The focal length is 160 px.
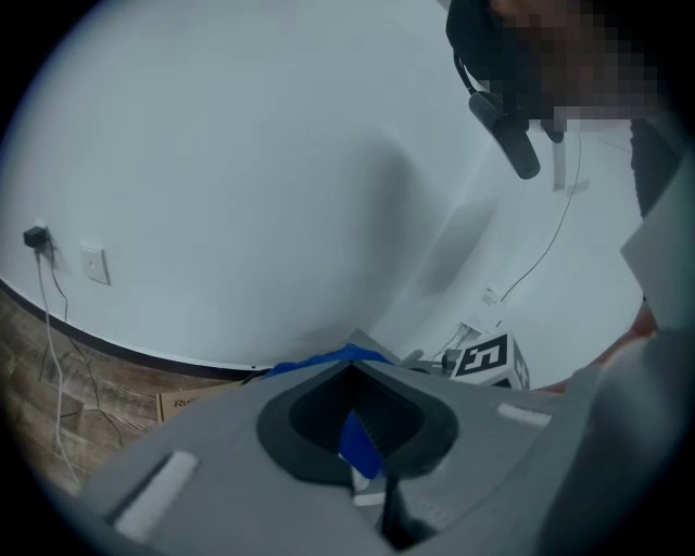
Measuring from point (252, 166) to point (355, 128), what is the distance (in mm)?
196

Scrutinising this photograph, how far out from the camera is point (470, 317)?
64.0 centimetres

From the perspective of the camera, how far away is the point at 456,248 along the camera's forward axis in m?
0.453

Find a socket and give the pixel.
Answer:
[95, 263]

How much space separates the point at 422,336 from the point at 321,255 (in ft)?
1.706

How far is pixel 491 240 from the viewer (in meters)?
0.470

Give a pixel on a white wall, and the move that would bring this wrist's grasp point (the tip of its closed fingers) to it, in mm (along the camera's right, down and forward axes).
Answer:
(272, 164), offset (-138, -247, 121)

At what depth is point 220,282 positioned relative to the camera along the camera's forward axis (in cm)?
29.9

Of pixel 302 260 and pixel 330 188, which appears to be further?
pixel 302 260

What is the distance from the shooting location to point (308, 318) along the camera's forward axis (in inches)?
17.43

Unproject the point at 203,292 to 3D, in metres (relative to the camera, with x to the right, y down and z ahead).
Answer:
(-0.319, 0.032, 0.291)

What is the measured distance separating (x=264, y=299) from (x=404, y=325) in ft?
1.553

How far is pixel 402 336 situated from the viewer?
0.587 m

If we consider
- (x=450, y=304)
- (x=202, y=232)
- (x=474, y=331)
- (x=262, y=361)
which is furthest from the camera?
(x=474, y=331)

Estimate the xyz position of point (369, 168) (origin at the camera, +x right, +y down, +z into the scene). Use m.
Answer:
(0.042, -0.220, 0.292)

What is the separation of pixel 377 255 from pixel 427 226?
0.174m

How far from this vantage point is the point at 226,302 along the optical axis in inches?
12.77

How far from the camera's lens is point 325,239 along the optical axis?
343mm

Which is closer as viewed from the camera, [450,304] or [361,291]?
[361,291]
